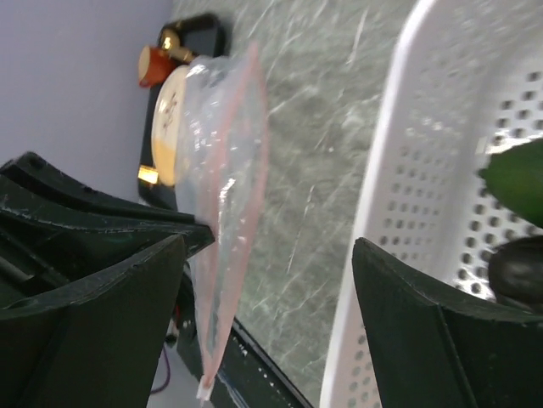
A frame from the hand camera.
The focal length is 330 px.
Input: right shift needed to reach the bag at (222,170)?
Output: Nope.
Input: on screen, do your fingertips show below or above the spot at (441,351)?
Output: Above.
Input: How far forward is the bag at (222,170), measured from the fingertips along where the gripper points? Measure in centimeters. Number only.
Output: 6.4
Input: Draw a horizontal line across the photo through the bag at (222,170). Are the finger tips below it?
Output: Yep.
